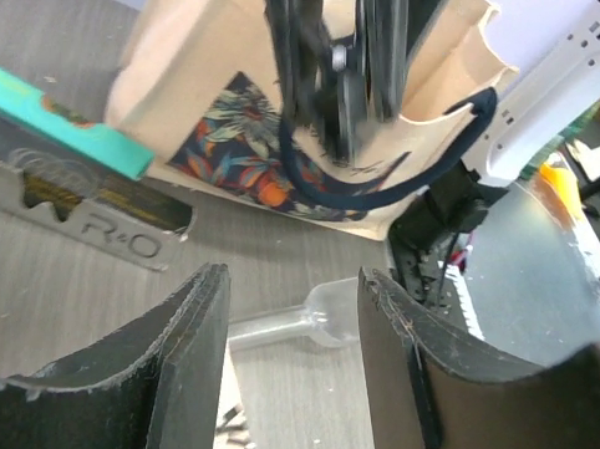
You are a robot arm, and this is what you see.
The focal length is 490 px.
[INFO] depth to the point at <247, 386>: 409 mm.
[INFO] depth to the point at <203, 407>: 109 mm.
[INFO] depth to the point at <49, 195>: 372 mm.
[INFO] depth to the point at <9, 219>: 383 mm.
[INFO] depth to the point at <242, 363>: 418 mm.
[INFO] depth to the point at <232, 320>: 436 mm.
